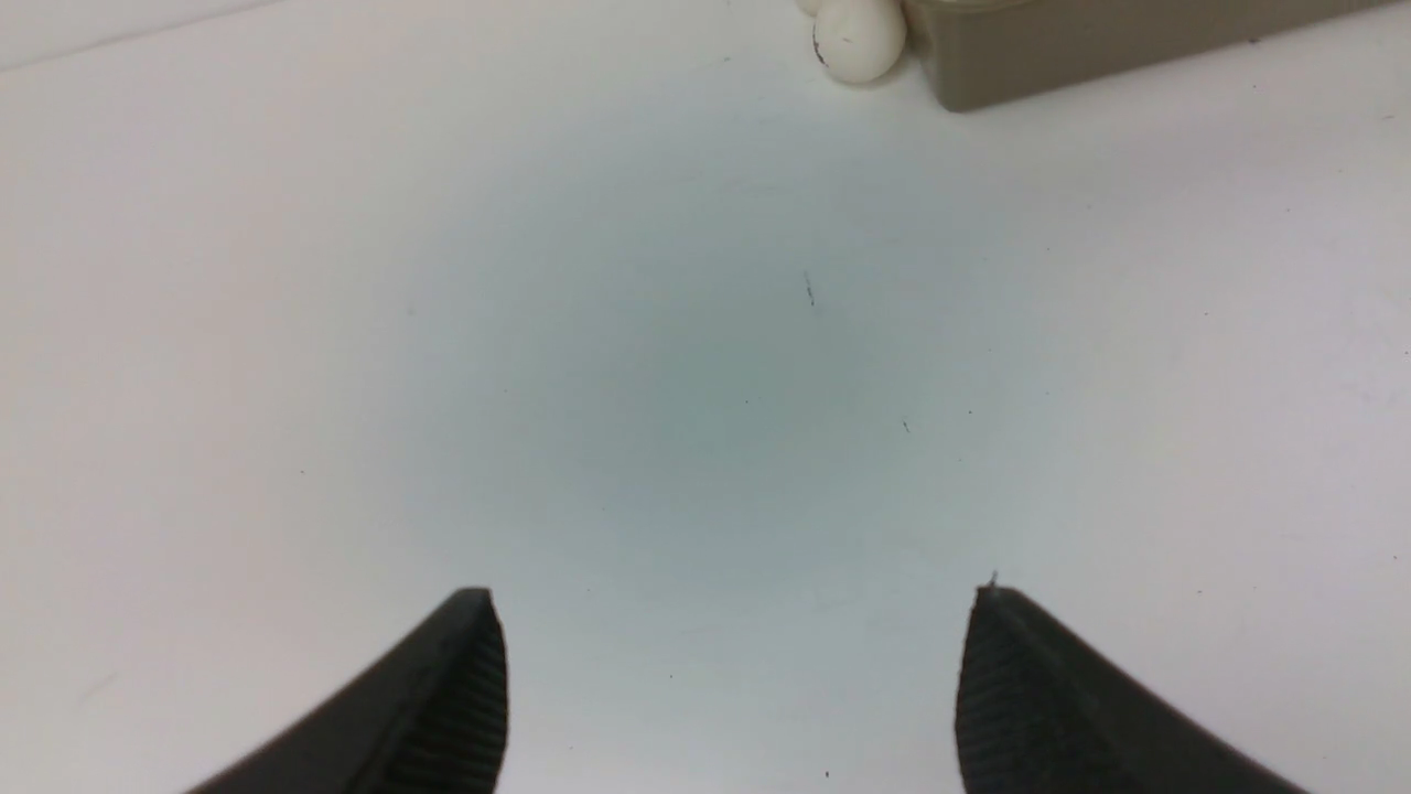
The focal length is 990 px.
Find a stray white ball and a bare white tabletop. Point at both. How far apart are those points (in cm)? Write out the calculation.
Stray white ball: at (860, 39), depth ≈ 41.4 cm
Bare white tabletop: at (684, 364), depth ≈ 38.5 cm
Difference across the image ≈ 15.4 cm
Depth difference = 41.4 − 38.5 = 2.9 cm
Distance = √(difference across the image² + depth difference²) = √(15.4² + 2.9²) = 15.7 cm
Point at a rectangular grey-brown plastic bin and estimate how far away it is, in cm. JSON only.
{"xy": [1059, 55], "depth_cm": 39.5}
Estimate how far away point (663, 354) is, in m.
0.388
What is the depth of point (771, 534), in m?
0.349
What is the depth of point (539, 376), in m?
0.390
